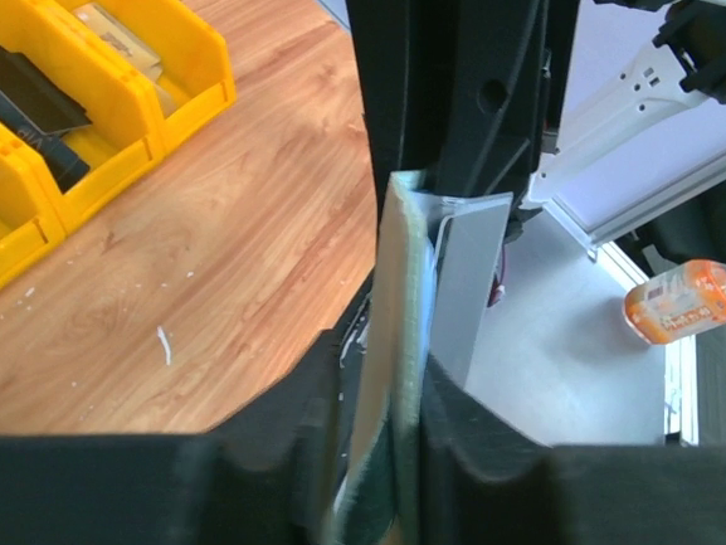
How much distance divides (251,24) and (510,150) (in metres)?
0.606

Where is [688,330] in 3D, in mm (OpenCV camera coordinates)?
(519, 92, 846)

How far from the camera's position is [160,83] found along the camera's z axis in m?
0.567

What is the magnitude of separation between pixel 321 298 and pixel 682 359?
732mm

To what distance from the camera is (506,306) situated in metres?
0.730

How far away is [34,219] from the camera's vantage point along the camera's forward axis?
0.392m

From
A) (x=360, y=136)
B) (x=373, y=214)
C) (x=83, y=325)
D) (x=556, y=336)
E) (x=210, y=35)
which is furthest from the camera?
(x=556, y=336)

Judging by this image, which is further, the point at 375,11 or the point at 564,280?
the point at 564,280

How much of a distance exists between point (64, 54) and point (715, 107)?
797 mm

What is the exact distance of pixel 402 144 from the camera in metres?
0.169

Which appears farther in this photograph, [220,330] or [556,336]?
[556,336]

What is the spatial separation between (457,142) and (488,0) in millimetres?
39

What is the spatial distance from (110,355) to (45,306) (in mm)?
59

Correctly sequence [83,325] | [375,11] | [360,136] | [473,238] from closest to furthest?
[375,11] < [473,238] < [83,325] < [360,136]

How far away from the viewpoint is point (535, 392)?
2.256 ft

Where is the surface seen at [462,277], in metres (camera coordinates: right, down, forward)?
(0.032, 0.002, 0.176)

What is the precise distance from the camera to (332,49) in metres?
0.763

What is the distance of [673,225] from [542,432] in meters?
2.023

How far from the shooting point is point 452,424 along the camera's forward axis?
8.3 centimetres

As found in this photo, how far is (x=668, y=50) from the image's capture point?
17.71 inches

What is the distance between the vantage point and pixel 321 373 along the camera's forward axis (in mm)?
108

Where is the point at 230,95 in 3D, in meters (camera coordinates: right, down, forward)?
(-0.138, -0.185, 0.568)

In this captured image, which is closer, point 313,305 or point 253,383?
point 253,383
